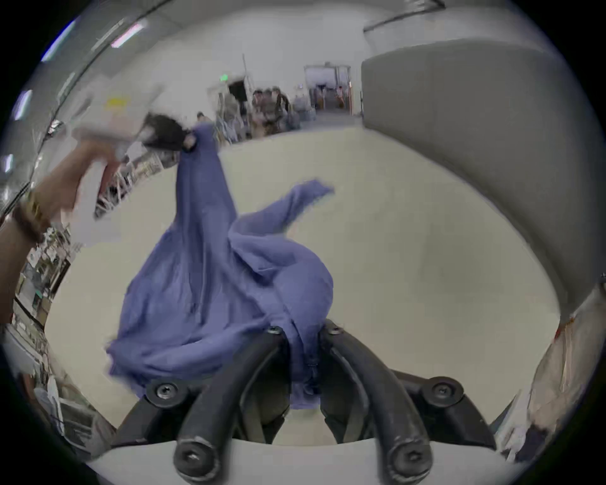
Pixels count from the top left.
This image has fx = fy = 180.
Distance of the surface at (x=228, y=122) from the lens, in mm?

2854 mm

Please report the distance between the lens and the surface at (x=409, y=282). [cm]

24.3 cm

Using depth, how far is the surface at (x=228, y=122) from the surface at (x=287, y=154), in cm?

317.7 cm

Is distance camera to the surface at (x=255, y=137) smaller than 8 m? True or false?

true

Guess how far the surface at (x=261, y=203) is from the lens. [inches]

18.5 in

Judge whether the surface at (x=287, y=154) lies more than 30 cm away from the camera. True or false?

true

